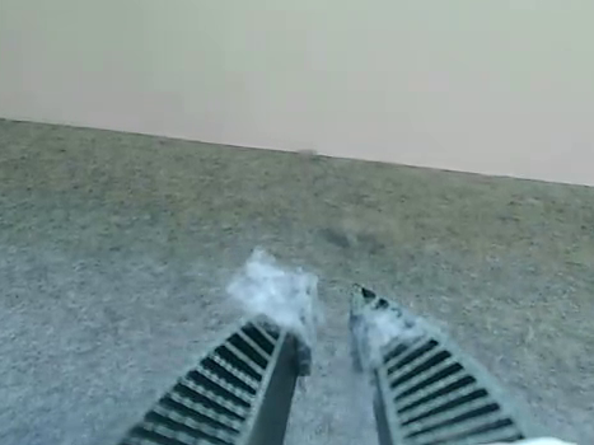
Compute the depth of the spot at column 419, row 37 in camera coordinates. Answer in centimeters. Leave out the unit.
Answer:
40.9
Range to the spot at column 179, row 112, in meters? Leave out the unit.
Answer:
0.455
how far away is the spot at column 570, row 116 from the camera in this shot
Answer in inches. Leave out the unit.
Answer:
17.1
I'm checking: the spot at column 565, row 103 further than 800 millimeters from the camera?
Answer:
no
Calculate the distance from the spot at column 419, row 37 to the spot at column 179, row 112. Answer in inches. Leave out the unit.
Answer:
7.5
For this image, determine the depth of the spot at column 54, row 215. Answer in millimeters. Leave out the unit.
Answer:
362
